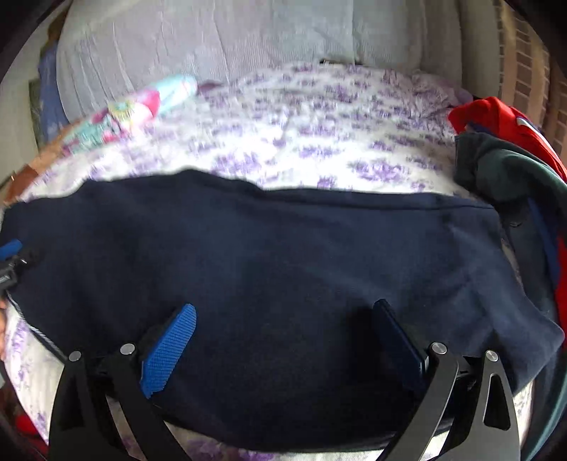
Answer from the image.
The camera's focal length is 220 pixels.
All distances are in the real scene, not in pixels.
The direct distance between the spot at (x=127, y=307) and the spot at (x=204, y=76) works out to 897 mm.
Looking through the camera, the spot at (x=346, y=337) is about 98 mm away.
The distance between the lens and the spot at (x=344, y=170) is 224 mm.
Relative to the camera, the spot at (x=269, y=146) is deeper than the spot at (x=293, y=343) by 179 mm.
The distance from the camera to the spot at (x=277, y=55) comes out to 533 mm.
In the depth comparison of the spot at (x=204, y=76) and the spot at (x=127, y=307), the closer one is the spot at (x=127, y=307).
The distance of the spot at (x=277, y=55) from the spot at (x=293, y=343) is about 805 mm.
The straight-line distance between the spot at (x=346, y=337) and the spot at (x=269, y=146) is 255 mm.
